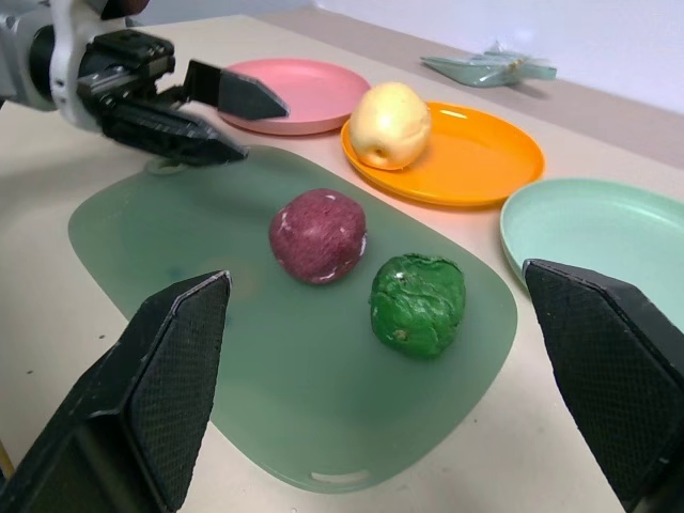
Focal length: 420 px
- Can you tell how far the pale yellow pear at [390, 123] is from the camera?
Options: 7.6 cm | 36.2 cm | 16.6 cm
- 36.2 cm
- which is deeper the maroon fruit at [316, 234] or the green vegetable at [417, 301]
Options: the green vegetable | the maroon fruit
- the maroon fruit
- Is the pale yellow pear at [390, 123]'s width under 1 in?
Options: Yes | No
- No
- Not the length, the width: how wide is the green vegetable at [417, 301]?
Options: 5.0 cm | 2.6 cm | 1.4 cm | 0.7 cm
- 5.0 cm
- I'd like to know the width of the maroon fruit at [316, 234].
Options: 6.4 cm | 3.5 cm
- 6.4 cm
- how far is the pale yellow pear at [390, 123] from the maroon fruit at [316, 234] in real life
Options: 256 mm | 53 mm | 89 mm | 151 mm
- 151 mm
